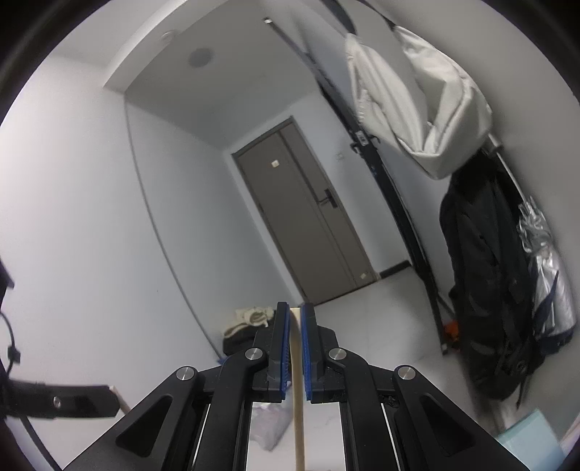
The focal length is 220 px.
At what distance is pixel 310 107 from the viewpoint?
204.0 centimetres

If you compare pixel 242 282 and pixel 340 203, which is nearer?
pixel 242 282

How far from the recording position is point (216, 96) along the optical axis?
6.380 feet

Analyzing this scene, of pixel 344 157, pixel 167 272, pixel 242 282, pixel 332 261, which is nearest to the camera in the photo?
pixel 167 272

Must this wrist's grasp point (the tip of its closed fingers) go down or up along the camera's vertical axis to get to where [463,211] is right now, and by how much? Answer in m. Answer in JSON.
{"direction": "up", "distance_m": 0.093}

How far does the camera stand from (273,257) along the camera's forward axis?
2.42 meters

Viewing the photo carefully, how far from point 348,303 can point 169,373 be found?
5.400ft

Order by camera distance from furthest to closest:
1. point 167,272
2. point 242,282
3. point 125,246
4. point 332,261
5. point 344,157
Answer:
1. point 332,261
2. point 344,157
3. point 242,282
4. point 167,272
5. point 125,246

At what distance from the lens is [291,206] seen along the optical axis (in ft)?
7.64

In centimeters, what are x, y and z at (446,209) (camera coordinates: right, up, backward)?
(27.2, 7.6, -33.6)

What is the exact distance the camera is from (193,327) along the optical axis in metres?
1.08

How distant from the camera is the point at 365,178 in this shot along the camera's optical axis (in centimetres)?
205.3

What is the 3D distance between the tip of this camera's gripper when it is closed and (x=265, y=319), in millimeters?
1136

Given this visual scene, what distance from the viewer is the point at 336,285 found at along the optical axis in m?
2.36

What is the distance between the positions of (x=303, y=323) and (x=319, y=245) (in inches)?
88.30

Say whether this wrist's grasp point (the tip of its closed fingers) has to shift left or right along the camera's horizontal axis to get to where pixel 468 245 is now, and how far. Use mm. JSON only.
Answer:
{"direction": "right", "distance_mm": 236}

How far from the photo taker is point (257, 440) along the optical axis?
26.45 inches

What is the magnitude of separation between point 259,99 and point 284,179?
107.1 cm

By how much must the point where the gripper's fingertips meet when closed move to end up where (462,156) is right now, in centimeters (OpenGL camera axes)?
(21.4, 15.9, -8.3)

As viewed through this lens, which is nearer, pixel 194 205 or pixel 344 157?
pixel 194 205

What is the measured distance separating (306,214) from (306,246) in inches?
13.38

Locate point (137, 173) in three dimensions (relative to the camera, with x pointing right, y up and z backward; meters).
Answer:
(-0.999, 0.489, -1.091)

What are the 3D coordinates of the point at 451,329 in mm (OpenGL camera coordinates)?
(697, -350, -780)

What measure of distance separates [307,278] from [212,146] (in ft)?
6.07

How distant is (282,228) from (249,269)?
69.2cm

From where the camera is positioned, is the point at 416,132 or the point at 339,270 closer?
the point at 416,132

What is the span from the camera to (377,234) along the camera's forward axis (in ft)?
7.02
